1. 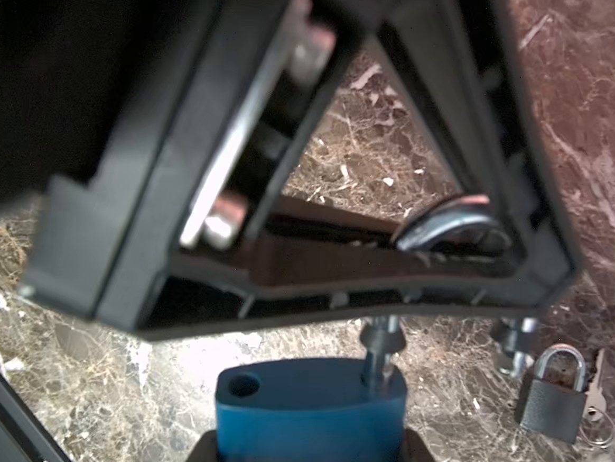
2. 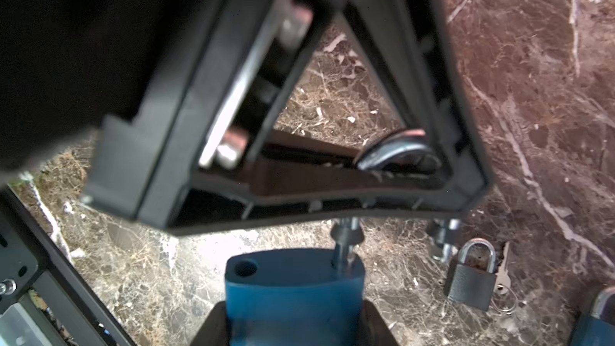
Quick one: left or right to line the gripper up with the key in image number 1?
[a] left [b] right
b
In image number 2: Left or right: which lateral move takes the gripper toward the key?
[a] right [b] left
a
